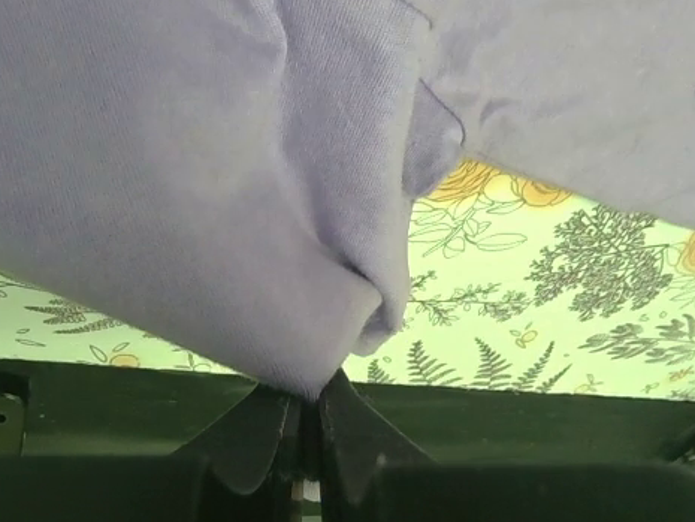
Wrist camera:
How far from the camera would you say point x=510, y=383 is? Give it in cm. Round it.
29cm.
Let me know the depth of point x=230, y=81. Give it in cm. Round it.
15cm.
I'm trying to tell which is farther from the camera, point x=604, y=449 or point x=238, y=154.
Point x=604, y=449.
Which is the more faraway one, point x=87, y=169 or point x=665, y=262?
Point x=665, y=262.
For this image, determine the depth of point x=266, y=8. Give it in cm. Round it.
14cm.
